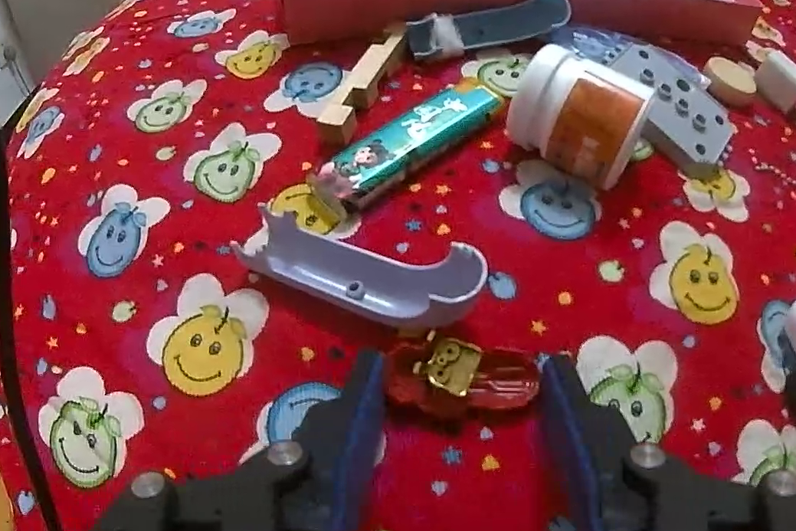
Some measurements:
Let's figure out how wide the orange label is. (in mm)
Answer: 23 millimeters.
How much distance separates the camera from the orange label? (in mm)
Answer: 142 millimeters.
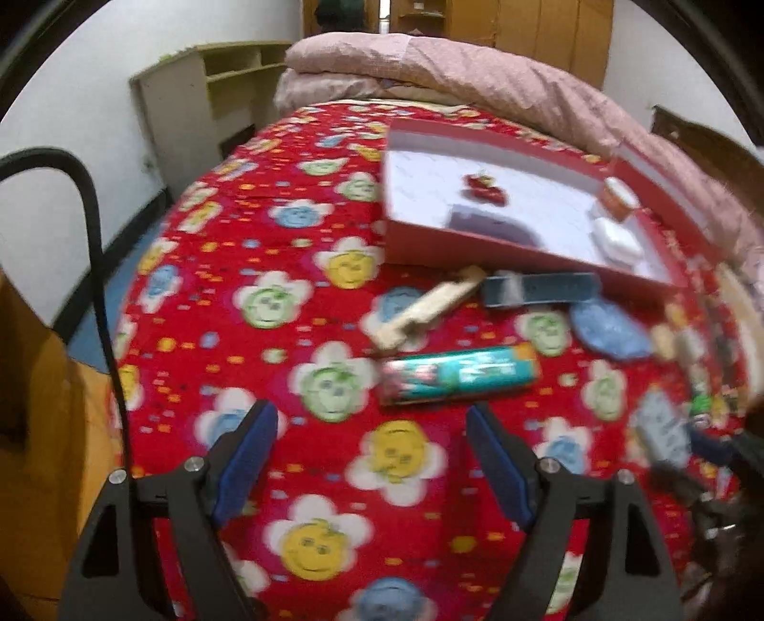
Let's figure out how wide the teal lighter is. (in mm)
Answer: 21 millimeters.
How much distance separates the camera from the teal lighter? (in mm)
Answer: 129 millimeters.
